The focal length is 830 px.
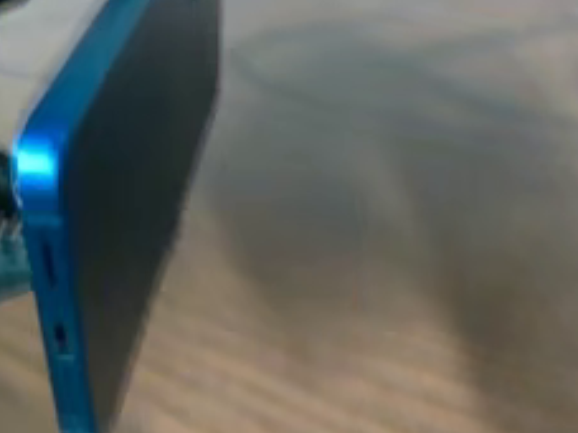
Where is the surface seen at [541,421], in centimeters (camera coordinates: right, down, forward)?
(9.0, 7.5, 30.4)

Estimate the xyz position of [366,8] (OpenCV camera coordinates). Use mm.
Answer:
(42, -119, 500)

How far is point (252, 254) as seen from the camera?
39.9cm

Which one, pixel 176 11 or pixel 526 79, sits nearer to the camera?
pixel 176 11

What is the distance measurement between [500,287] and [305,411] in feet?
0.309

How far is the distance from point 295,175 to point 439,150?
7.1 centimetres

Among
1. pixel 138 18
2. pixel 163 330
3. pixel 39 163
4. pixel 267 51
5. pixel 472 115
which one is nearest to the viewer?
pixel 39 163

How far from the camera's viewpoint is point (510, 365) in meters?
0.322

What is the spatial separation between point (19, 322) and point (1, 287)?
8.92 inches

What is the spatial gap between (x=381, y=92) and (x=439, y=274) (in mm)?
126

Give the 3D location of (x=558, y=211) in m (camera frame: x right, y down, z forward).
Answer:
(0.112, -0.001, 0.364)

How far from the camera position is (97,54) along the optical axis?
142mm

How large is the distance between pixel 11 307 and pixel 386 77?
23.5 cm

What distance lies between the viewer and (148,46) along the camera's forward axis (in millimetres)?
167

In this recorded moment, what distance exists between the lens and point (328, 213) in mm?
402

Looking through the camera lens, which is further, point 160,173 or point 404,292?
point 404,292

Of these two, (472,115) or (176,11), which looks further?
(472,115)

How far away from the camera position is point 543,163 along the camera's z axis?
384 millimetres

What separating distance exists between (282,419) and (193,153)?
0.475 feet

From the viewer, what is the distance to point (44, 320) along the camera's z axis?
0.134 meters

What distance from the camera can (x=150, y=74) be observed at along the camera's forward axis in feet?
0.563

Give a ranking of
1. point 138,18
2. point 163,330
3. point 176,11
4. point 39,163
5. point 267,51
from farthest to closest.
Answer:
point 267,51 → point 163,330 → point 176,11 → point 138,18 → point 39,163

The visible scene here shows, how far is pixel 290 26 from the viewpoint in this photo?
1.681 feet
